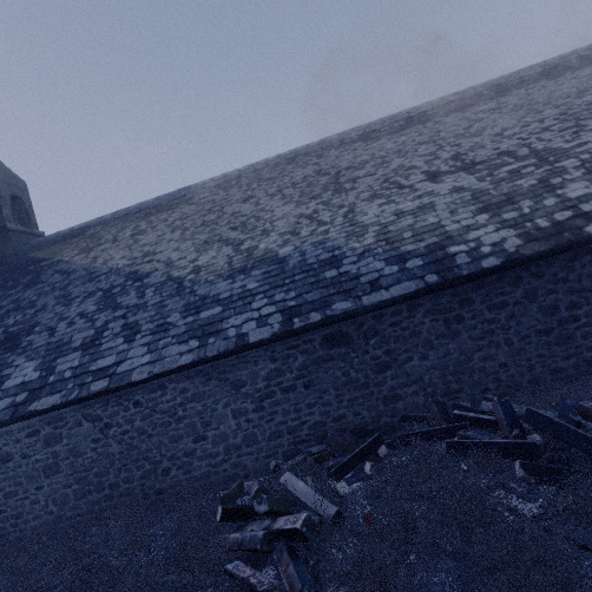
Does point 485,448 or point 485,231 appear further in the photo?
point 485,231

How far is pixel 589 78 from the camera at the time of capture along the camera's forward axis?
39.4ft

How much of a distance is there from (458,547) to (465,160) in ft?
31.0

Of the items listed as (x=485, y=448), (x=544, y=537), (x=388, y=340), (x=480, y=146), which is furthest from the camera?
(x=480, y=146)

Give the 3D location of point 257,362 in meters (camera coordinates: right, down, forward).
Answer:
(-0.80, 1.38, 7.98)

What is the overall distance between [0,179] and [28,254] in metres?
3.49

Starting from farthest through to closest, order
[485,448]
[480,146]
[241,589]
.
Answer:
[480,146], [485,448], [241,589]

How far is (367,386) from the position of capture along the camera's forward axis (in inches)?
306

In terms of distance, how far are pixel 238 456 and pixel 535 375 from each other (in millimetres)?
6167

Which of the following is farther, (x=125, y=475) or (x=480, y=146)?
(x=480, y=146)

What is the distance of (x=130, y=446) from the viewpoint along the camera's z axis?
8.26m

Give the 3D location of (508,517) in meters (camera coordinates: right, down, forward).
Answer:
(2.43, 2.52, 4.44)

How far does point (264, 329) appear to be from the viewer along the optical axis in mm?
7932

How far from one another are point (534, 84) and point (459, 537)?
14.9m

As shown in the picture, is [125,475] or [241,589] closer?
[241,589]

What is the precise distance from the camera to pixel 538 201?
325 inches

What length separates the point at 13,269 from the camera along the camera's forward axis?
546 inches

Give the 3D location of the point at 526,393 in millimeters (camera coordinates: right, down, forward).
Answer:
(4405, 1842, 7317)

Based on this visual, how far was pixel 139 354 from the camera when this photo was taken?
856 cm

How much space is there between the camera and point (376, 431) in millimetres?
7750

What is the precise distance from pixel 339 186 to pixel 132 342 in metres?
7.22

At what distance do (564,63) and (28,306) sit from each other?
1987cm

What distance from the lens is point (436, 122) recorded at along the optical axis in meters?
12.9
